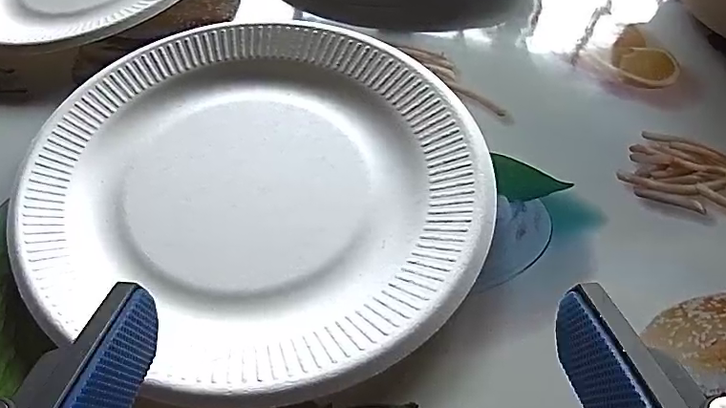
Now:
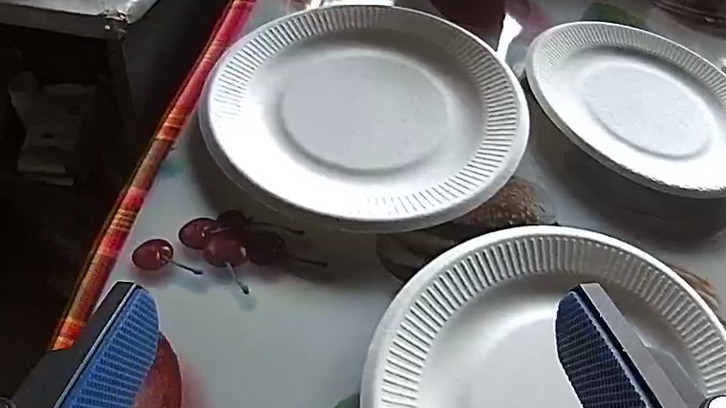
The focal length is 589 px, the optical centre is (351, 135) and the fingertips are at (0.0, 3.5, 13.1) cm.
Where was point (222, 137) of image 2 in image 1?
out of view
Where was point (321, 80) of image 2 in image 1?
out of view
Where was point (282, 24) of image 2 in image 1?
out of view
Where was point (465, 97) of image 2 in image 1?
out of view
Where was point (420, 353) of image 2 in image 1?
[76, 148]
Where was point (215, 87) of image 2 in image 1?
out of view
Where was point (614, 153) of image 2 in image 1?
out of view
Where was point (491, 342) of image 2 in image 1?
[158, 132]
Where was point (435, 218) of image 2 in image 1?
[110, 29]
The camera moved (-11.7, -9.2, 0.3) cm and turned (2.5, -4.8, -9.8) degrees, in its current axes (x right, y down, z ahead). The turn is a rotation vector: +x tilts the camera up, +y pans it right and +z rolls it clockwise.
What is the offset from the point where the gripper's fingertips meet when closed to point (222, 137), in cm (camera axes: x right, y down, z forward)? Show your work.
Match in image 1: out of view, so can't triangulate
Depth ≈ 29.0 cm
Right of the camera = (x − centre x) × depth ÷ focal length = (222 − 351) × 29.0 ÷ 589 = -6.4 cm
Down from the camera = (y − centre y) × depth ÷ focal length = (137 − 135) × 29.0 ÷ 589 = 0.1 cm
From the fingertips = (right, down, depth) − fingertips = (-6.4, 0.1, 29.0) − (0.0, 3.5, 13.1) = (-6.4, -3.4, 15.9) cm
Between the fingers? no
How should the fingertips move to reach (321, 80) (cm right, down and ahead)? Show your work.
Match in image 1: out of view, so can't triangulate
Depth ≈ 34.1 cm
Right of the camera = (x − centre x) × depth ÷ focal length = (321 − 351) × 34.1 ÷ 589 = -1.7 cm
Down from the camera = (y − centre y) × depth ÷ focal length = (80 − 135) × 34.1 ÷ 589 = -3.2 cm
From the fingertips = (right, down, depth) − fingertips = (-1.7, -3.2, 34.1) − (0.0, 3.5, 13.1) = (-1.7, -6.7, 21.0) cm
Between the fingers? no
